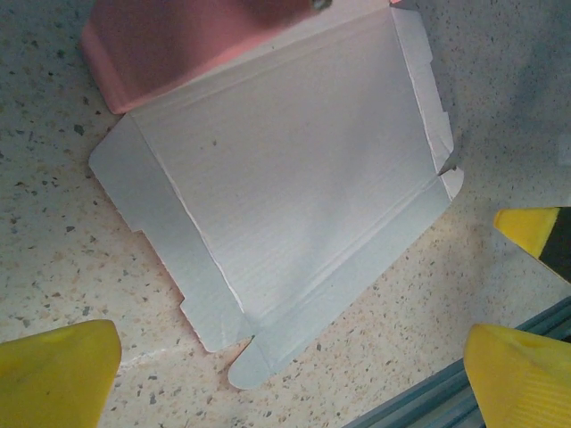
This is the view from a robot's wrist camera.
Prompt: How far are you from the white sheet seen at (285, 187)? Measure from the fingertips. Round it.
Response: about 11 cm

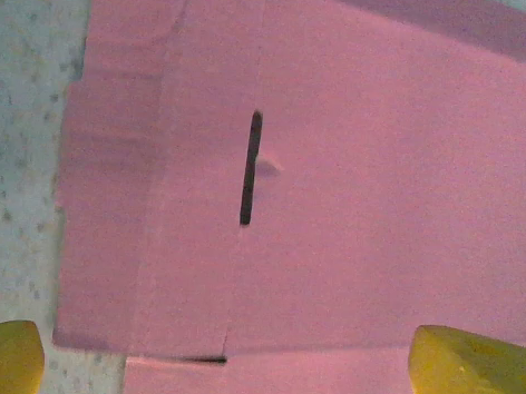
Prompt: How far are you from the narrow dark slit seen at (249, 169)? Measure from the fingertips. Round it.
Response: about 8 cm

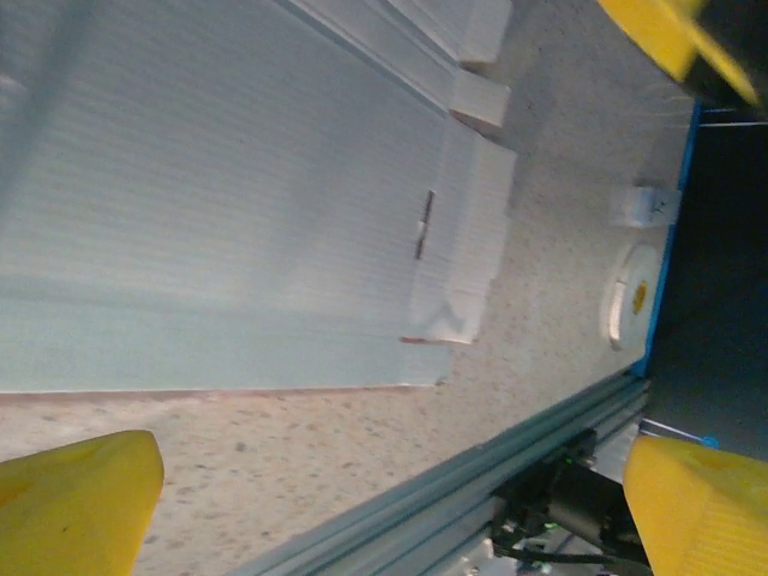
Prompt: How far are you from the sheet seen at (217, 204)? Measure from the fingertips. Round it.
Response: about 13 cm

